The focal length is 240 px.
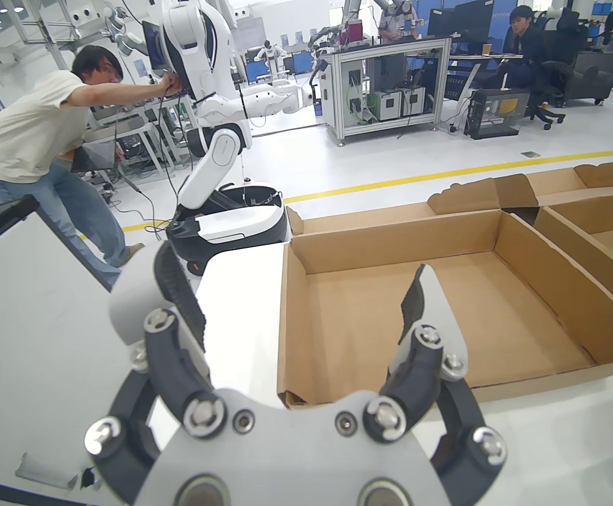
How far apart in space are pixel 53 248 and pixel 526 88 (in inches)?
151.95

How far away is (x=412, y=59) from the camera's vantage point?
3.144 metres

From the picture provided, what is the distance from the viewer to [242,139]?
120.2 cm

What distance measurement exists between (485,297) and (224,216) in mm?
1285

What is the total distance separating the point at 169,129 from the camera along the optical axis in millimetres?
3199

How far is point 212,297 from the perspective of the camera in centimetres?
38.7

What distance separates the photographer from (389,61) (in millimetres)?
2801

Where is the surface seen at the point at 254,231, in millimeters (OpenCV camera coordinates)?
(-284, -116, 1297)

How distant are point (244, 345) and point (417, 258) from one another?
284 mm

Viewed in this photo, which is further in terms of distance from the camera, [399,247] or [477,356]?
[399,247]

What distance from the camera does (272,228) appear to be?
136.0 centimetres

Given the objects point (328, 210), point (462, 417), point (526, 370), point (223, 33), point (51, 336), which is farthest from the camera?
point (328, 210)

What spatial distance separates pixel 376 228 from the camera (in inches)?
14.08

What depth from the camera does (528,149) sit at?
224.6 cm

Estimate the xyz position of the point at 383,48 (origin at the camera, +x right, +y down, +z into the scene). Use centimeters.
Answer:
(78.0, -207.9, 238.4)

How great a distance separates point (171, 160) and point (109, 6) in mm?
2002

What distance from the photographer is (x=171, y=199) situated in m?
2.456

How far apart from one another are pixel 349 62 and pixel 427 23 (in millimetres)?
1531

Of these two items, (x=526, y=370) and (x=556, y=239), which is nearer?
(x=526, y=370)

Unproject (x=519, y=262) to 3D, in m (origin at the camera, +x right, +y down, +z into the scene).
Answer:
(0.299, 0.013, 0.338)

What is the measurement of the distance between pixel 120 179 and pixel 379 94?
3.692 metres

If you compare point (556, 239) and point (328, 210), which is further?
point (328, 210)

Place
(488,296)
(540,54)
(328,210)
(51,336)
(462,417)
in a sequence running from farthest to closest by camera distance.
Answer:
(540,54) → (328,210) → (51,336) → (488,296) → (462,417)
